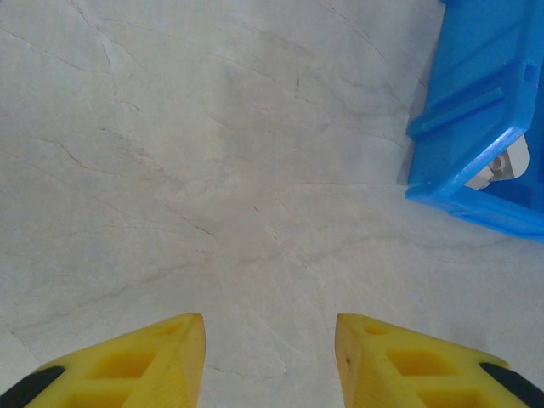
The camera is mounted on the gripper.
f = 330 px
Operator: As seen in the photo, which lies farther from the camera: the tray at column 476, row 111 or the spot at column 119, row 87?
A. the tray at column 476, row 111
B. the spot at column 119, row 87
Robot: B
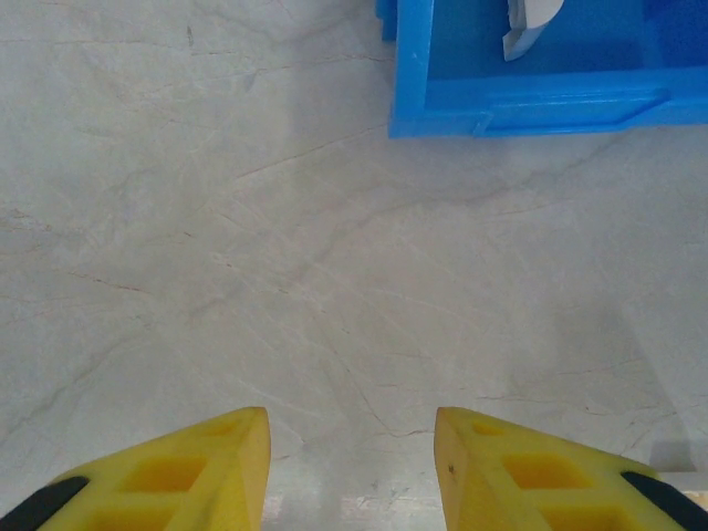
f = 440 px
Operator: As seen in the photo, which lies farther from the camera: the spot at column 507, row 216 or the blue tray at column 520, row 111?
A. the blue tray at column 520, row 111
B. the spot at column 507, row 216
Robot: B
